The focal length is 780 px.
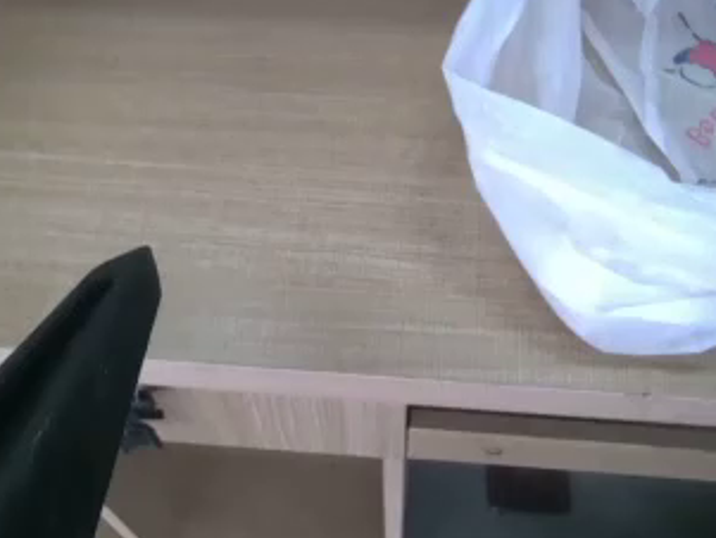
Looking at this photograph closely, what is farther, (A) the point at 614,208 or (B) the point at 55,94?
(B) the point at 55,94

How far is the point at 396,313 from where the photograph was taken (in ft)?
1.320

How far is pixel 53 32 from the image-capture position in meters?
0.535

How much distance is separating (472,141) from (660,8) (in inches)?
10.01

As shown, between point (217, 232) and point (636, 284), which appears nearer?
point (636, 284)

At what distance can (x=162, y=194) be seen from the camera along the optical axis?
1.477ft

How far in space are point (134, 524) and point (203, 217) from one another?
1.657 feet

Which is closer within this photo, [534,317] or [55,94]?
[534,317]

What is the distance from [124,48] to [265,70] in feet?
0.315

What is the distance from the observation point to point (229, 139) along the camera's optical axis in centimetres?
47.5

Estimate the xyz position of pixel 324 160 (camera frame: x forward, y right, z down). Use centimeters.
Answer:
(46.5, -1.9, -6.3)

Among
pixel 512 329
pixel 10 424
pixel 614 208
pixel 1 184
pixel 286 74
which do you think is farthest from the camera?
pixel 286 74

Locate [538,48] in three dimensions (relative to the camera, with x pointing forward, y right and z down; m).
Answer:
(0.473, 0.110, -0.133)

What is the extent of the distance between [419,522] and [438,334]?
0.704 m

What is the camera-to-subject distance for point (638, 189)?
344 mm

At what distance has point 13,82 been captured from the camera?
0.507 m

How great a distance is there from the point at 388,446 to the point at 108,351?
0.395 metres

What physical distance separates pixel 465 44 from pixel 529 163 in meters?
0.075

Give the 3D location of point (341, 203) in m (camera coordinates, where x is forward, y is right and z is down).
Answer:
(0.446, -0.009, -0.036)

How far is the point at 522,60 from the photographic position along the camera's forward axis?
465 millimetres

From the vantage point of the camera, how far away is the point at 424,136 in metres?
0.476

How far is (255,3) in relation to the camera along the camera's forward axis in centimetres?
55.3

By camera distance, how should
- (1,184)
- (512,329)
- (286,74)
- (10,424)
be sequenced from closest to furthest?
(10,424)
(512,329)
(1,184)
(286,74)
